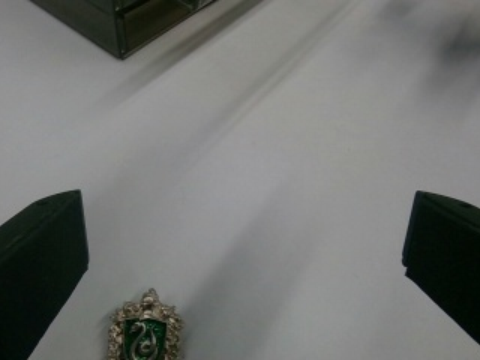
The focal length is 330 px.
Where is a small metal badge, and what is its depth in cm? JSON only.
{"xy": [146, 323], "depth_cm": 15.0}
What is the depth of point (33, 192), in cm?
18.6
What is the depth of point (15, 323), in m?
0.062
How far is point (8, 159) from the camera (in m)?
0.194
